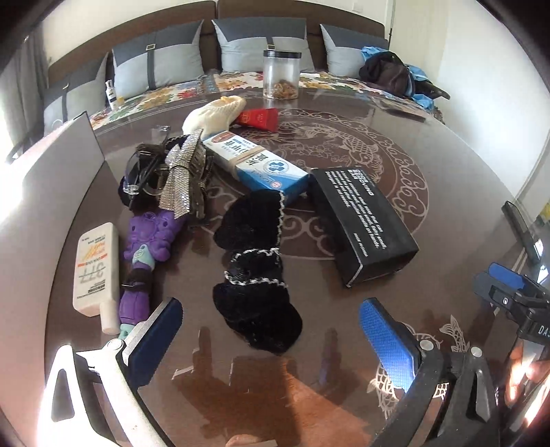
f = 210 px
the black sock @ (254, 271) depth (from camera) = 4.5 inches
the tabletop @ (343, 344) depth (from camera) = 5.0 inches
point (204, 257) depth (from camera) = 6.5 inches
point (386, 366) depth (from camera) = 2.8 inches
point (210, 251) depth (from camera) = 6.7 inches
